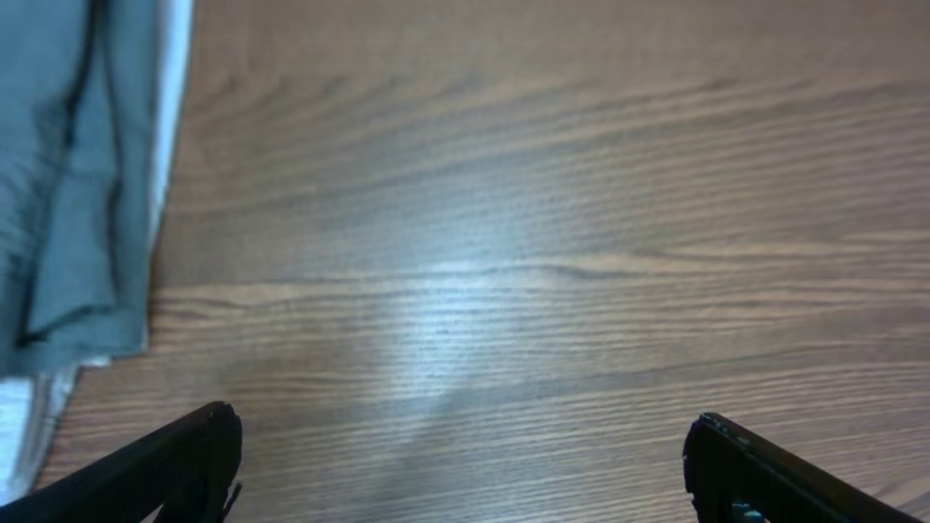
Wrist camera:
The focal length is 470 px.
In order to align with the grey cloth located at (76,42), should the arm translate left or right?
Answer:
Left.
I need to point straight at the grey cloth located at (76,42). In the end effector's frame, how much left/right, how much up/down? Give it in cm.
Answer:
16.1 cm to the left and 6.9 cm up.
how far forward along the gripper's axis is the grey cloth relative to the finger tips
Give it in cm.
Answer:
14.2 cm.
